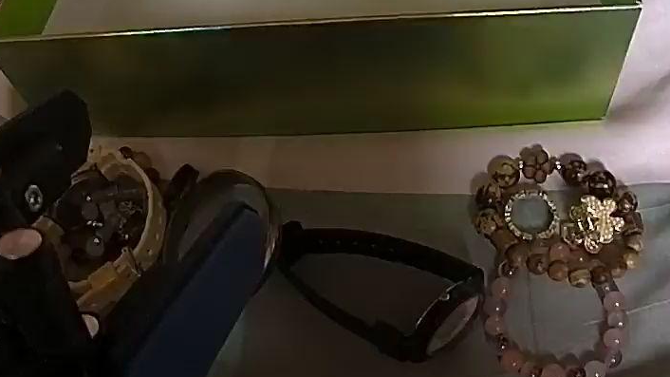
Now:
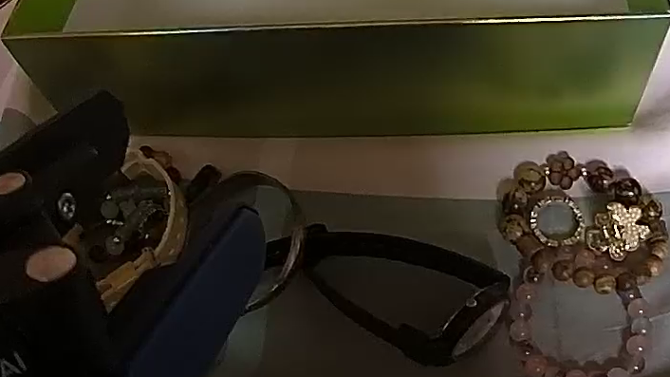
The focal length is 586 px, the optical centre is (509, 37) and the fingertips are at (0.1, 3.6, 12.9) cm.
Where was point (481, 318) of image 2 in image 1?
[454, 312]
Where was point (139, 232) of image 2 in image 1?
[119, 233]
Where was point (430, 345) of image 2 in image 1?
[405, 341]
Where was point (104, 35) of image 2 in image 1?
[83, 37]
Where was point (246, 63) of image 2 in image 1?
[225, 63]
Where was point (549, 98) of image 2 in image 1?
[523, 92]
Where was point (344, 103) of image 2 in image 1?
[319, 100]
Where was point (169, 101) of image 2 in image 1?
[151, 103]
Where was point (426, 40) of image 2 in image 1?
[401, 36]
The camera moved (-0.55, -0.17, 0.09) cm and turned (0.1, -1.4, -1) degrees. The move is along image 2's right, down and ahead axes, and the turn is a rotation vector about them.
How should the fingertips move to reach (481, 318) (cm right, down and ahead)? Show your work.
Match in image 1: (454, 312)
Lens distortion: too large to triangulate
Depth by eye ~ 19.5 cm
Right of the camera ~ -1.0 cm
Down from the camera ~ 10.2 cm
From the fingertips = (right, down, depth) - fingertips = (-1.0, 10.2, 19.5) - (0.1, 3.6, 12.9) = (-1.1, 6.6, 6.6) cm
Would the fingertips close on that exact spot? no
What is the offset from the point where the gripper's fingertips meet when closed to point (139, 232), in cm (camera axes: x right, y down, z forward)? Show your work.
Match in image 1: (119, 233)
Lens distortion: too large to triangulate
Depth by eye ~ 19.3 cm
Right of the camera ~ -15.0 cm
Down from the camera ~ 7.9 cm
From the fingertips = (right, down, depth) - fingertips = (-15.0, 7.9, 19.3) - (0.1, 3.6, 12.9) = (-15.1, 4.3, 6.4) cm
Would the fingertips close on that exact spot? no
